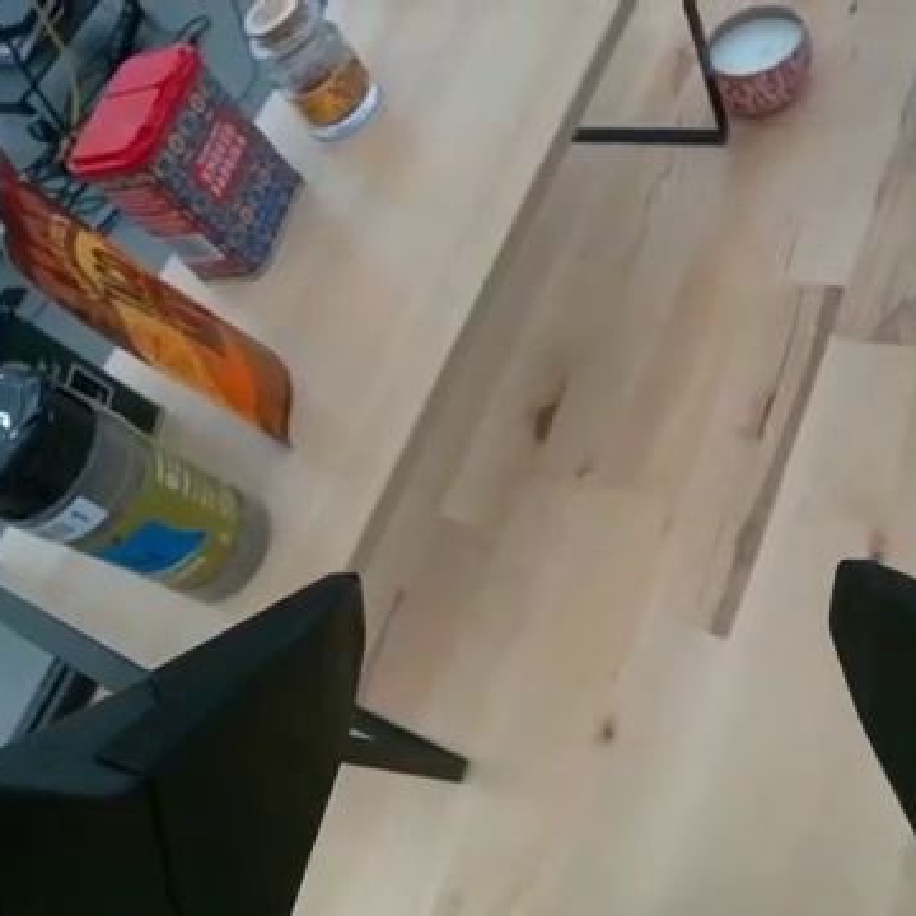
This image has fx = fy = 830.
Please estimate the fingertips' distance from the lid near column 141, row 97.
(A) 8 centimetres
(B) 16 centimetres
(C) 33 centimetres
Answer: C
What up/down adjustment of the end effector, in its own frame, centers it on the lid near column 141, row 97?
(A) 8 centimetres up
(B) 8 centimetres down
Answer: A
